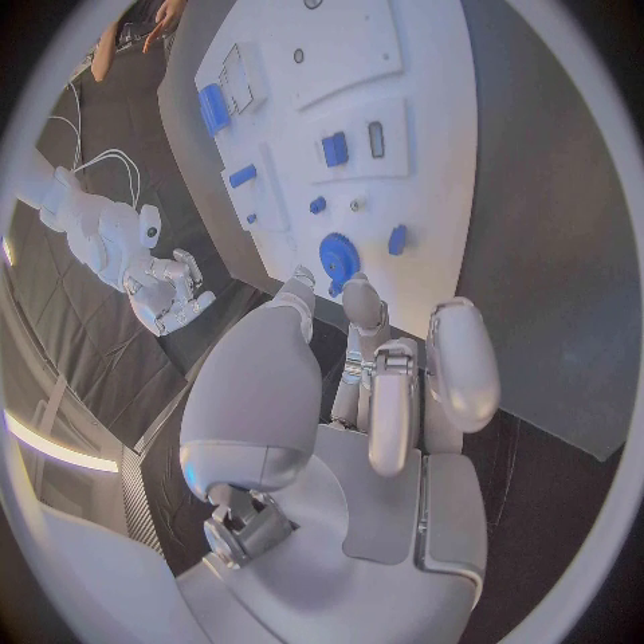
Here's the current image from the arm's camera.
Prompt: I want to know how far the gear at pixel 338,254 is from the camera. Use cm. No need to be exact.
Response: 21 centimetres

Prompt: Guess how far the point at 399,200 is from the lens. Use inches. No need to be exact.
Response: 6 inches

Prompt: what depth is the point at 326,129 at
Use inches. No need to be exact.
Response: 5 inches

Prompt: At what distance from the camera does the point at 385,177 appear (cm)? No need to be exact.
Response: 14 centimetres

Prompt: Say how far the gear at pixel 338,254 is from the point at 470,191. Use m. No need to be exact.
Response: 0.15 metres

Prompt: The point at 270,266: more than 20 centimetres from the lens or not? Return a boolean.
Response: true

